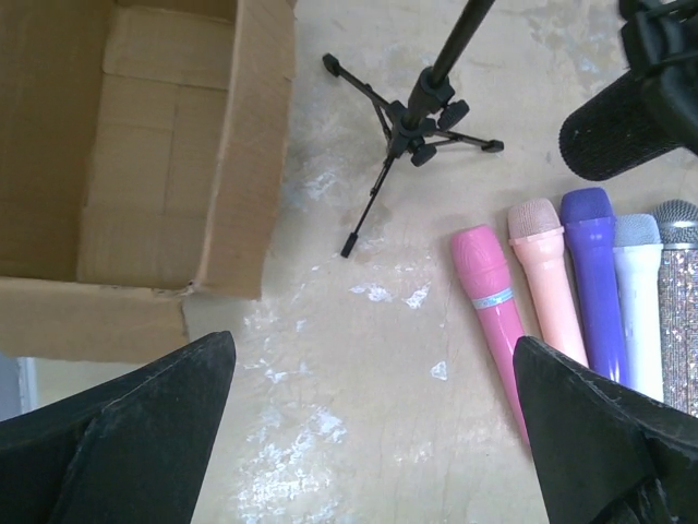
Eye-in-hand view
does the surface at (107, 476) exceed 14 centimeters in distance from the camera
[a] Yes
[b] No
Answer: [b] No
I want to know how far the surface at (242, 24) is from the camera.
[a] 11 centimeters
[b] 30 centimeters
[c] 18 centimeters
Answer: [b] 30 centimeters
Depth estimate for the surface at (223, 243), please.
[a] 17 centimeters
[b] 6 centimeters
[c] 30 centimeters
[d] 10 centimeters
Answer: [c] 30 centimeters
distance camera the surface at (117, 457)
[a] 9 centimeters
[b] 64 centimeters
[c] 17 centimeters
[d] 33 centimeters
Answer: [a] 9 centimeters
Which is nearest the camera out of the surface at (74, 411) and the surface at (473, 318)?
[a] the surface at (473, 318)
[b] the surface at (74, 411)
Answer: [b] the surface at (74, 411)
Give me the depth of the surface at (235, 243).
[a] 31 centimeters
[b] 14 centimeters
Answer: [a] 31 centimeters
